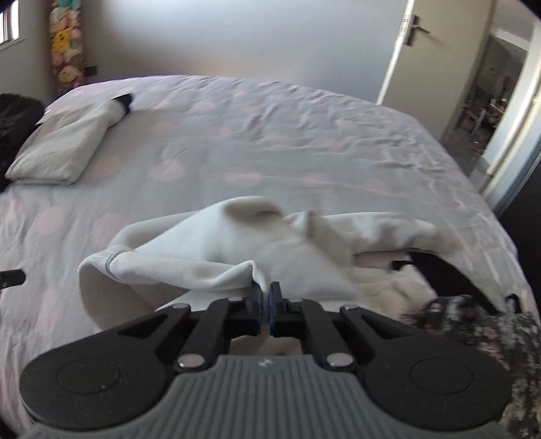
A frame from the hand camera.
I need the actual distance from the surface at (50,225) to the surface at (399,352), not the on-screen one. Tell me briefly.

I'd say 53.1 cm.

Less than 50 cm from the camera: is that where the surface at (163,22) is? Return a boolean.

False

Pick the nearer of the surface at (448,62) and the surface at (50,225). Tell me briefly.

The nearer one is the surface at (50,225).

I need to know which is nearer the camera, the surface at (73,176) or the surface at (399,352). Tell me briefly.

the surface at (399,352)

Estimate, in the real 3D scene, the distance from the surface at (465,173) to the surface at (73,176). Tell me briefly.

Estimated: 315.0 cm.

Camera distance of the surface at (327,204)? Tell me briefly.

Looks like 48.0 cm.

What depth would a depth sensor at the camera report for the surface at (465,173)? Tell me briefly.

About 211.0 cm.

